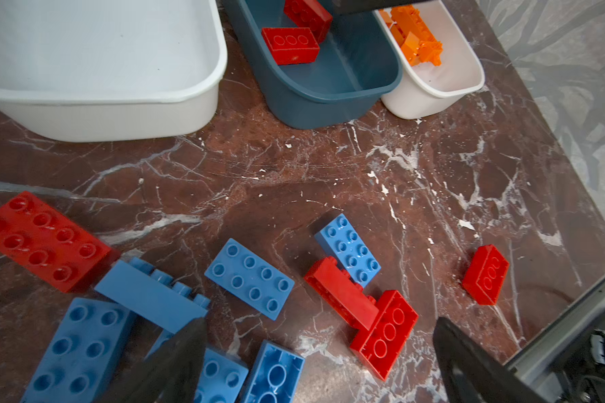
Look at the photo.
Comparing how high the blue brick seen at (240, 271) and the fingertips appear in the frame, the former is higher.
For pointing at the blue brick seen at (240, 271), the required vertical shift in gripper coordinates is down.
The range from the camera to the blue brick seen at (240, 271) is 179 mm.
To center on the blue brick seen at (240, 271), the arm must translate left.
